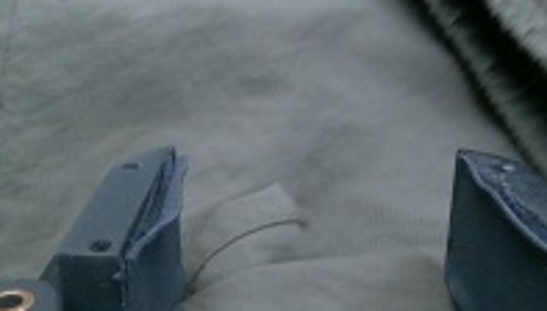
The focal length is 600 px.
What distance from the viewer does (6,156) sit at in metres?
0.13

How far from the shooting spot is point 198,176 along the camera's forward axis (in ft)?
0.42

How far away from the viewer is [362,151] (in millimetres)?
152

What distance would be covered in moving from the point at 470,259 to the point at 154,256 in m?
0.05

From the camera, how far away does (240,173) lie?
13.0cm

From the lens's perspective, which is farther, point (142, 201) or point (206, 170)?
point (206, 170)

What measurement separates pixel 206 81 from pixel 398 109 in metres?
0.05

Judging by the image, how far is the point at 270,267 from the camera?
0.10m

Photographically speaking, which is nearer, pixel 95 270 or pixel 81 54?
pixel 95 270

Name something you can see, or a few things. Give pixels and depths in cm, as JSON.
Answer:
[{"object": "olive garment", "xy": [301, 109], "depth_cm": 15.2}]

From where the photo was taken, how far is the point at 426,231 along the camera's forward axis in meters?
0.14

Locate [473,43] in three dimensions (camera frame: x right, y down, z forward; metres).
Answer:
(0.060, -0.034, 0.182)

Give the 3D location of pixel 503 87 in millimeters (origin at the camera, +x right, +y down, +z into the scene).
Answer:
(67, -20, 176)

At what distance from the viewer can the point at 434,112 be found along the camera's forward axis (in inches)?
6.74

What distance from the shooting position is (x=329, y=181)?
5.49 inches

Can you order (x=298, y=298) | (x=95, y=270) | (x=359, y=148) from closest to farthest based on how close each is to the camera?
(x=95, y=270) < (x=298, y=298) < (x=359, y=148)

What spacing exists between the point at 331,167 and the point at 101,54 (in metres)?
0.06

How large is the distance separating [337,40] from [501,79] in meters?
0.05
